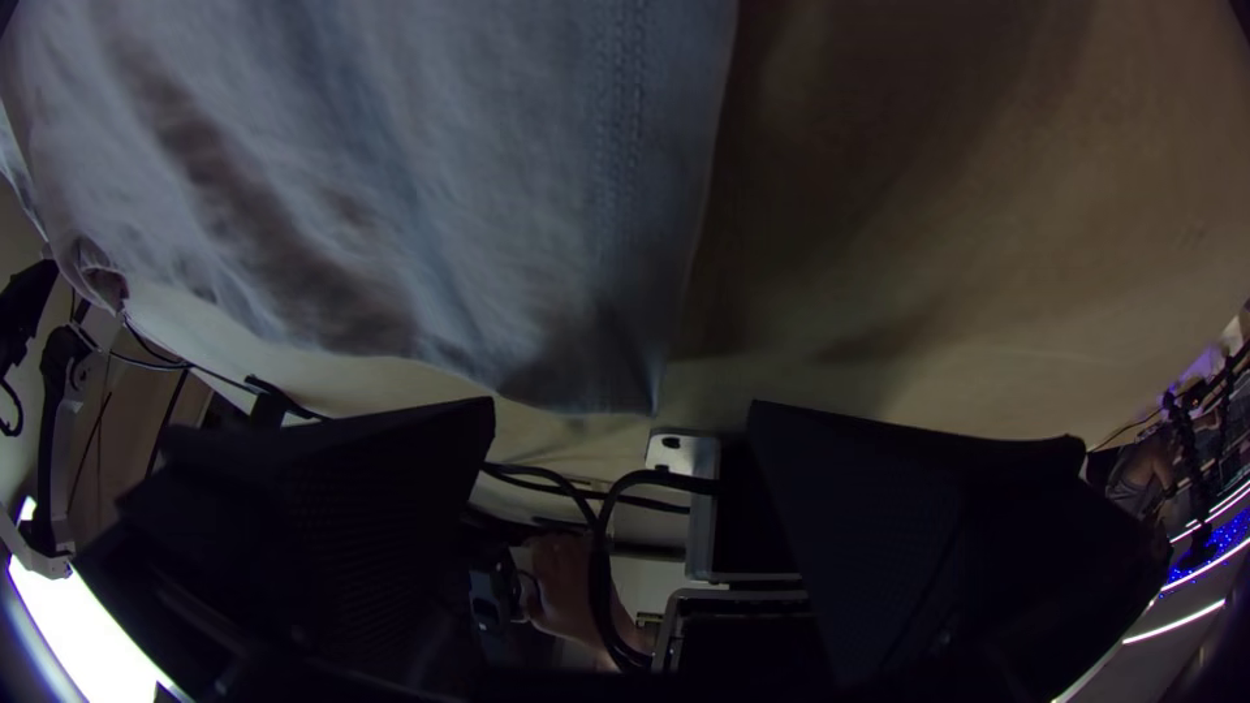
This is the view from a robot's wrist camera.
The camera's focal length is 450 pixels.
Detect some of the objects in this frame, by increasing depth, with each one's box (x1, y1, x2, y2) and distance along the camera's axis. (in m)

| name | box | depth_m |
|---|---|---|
| light blue denim shirt | [0, 0, 737, 413] | 0.079 |
| silver metal bracket | [645, 430, 720, 478] | 0.180 |

